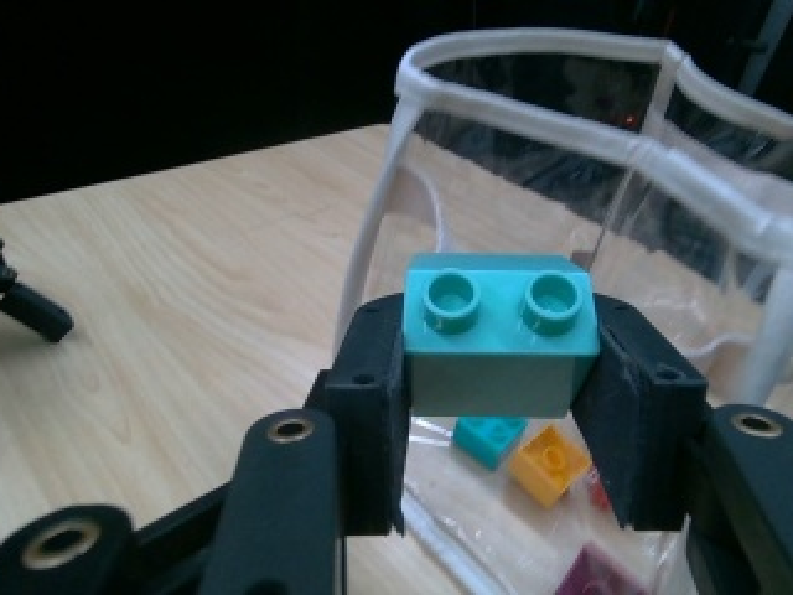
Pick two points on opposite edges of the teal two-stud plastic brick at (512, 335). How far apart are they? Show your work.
Physical size ~ 3.2 cm
Endpoints: (405, 335), (595, 335)
Apparent size = 595 - 405 = 190 px
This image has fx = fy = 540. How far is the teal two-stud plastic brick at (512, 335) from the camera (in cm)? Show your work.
Depth = focal length * physical size / apparent size = 540 * 3.2 / 190 = 9.1 cm
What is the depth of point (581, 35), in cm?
30.0
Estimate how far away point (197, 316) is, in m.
0.388
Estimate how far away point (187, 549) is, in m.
0.063
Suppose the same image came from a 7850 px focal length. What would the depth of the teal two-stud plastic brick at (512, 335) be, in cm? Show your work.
Depth = focal length * physical size / apparent size = 7850 * 3.2 / 190 = 132.2 cm
